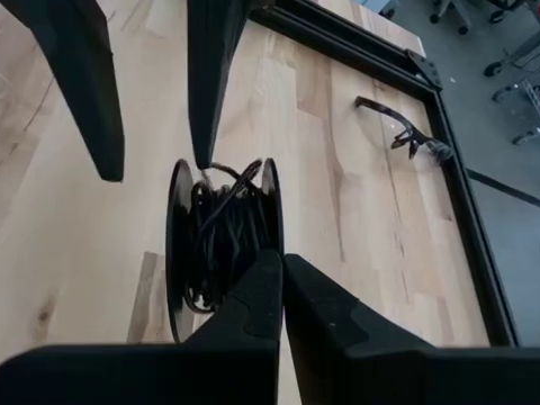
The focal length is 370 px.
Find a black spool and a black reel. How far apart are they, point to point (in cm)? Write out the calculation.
Black spool: pixel (182, 231), depth ≈ 12.8 cm
Black reel: pixel (225, 225), depth ≈ 12.9 cm
Offset across the image ≈ 1.5 cm
Depth offset = 12.9 - 12.8 = 0.1 cm
Distance = sqrt(offset across the image^2 + depth offset^2) = sqrt(1.5^2 + 0.1^2) = 1.5 cm
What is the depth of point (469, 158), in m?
2.09
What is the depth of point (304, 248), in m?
0.32
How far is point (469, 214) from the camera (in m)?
0.43
